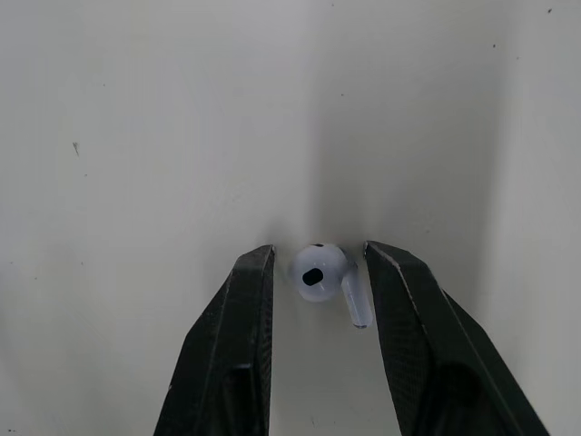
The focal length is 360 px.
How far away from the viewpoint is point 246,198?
9.9cm

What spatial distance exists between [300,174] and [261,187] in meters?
0.01

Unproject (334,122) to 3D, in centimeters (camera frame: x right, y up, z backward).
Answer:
(1.1, 2.5, -9.2)

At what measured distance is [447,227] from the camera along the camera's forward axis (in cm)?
9.8

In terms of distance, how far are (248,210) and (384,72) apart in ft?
0.17

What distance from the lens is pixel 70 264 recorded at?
0.363ft

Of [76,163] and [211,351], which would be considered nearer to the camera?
[211,351]

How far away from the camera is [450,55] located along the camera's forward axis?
0.09 meters

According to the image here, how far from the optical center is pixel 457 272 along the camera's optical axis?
101 millimetres

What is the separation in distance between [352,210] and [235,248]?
36mm

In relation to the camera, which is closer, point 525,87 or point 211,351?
point 211,351

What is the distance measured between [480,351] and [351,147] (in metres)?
0.06

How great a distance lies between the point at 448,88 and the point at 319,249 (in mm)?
53

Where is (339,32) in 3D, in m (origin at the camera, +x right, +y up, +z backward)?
(0.011, 0.045, -0.085)

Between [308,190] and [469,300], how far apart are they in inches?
2.29

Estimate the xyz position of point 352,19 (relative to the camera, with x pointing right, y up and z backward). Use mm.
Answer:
(15, 48, -84)

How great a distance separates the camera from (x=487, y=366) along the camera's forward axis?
61 mm

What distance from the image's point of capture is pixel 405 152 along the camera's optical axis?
0.09 metres

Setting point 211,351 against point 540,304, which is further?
point 540,304

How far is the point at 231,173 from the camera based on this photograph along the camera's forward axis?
98mm

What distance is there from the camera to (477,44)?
84mm
